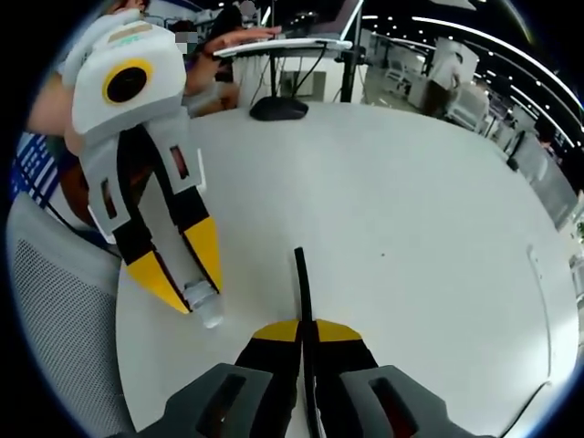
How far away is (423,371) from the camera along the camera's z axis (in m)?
0.10

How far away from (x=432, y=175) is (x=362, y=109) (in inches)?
8.96

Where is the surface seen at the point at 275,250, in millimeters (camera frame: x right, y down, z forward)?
(-20, 19, 156)

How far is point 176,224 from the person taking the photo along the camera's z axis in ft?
0.35

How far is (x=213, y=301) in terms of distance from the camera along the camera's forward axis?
0.11 meters

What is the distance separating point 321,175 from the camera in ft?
0.69

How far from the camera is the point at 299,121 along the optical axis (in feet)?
0.97

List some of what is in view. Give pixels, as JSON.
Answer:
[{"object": "thin black cable", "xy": [301, 274]}]

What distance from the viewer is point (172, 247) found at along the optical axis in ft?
0.50

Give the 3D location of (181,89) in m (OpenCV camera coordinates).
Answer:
(-0.075, -0.086, 0.081)

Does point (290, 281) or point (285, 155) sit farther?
point (285, 155)

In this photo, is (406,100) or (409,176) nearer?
(409,176)

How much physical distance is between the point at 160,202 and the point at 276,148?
0.540 feet

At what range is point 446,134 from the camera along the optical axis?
0.36 m

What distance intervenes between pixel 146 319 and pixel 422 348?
0.740 feet

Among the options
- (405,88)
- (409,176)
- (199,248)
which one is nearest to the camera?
(199,248)

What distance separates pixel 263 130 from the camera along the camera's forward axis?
0.27 meters
